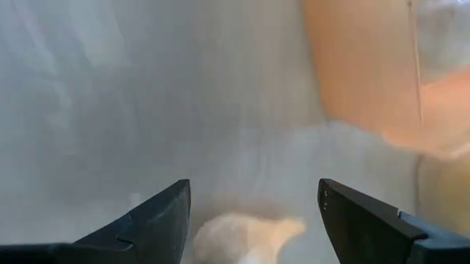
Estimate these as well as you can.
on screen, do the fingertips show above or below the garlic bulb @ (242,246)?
Above

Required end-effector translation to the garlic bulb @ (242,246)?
Left by 0.6 centimeters, down by 5.2 centimeters, forward by 2.5 centimeters

